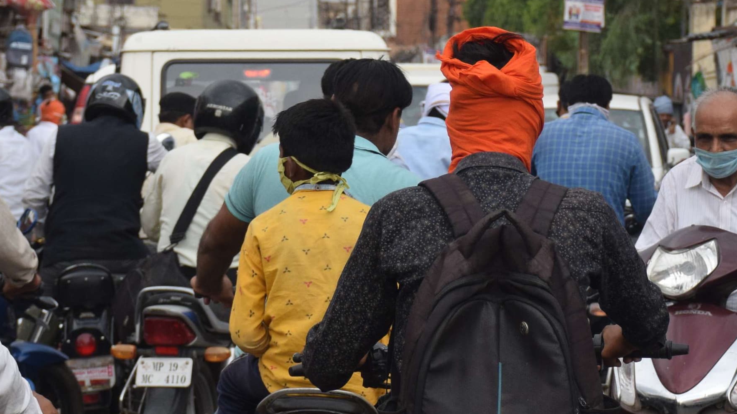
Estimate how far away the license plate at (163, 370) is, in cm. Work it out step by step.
Edges: (134, 372), (193, 372)
Physical span ≈ 25.1 cm
Span in pixels = 193 - 134 = 59 px
Focal length ≈ 1600 px
Depth = focal length × physical span / span in pixels = 1600 × 25.1 / 59 = 680.7 cm
